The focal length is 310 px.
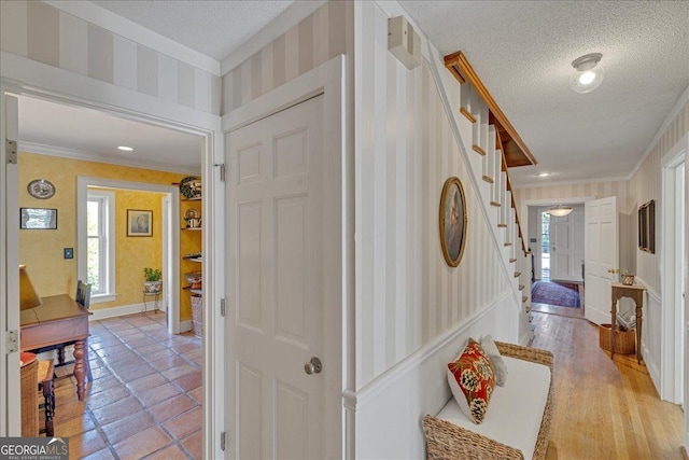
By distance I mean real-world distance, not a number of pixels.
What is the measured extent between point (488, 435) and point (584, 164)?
4.30 meters

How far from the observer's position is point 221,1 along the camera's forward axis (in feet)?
4.21

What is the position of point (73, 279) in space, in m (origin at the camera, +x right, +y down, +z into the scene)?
(-3.19, 0.58, 3.67)

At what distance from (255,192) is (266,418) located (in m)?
1.10

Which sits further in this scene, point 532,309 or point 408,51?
point 532,309

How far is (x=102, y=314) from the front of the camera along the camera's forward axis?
505 centimetres

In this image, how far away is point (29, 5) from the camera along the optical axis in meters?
1.13

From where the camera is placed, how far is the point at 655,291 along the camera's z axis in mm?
3107

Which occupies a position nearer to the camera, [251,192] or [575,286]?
[251,192]

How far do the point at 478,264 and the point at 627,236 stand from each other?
4323 millimetres

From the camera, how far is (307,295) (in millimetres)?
1305

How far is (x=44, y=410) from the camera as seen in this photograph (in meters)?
2.18

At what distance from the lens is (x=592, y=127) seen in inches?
111

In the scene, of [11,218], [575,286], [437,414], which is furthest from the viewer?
[575,286]

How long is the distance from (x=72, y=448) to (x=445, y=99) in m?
3.26

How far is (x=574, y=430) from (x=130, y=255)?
640cm

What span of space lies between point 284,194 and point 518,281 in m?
3.06

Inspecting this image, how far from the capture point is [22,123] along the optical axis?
2717 millimetres

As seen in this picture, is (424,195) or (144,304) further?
(144,304)

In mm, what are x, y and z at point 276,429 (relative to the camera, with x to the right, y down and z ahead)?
(-319, 929, 1452)

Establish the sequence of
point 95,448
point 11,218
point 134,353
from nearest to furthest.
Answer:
point 11,218 → point 95,448 → point 134,353

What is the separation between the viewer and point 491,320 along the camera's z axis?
2.57m

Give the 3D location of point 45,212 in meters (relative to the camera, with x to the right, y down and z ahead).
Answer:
(-3.35, -0.19, 3.49)
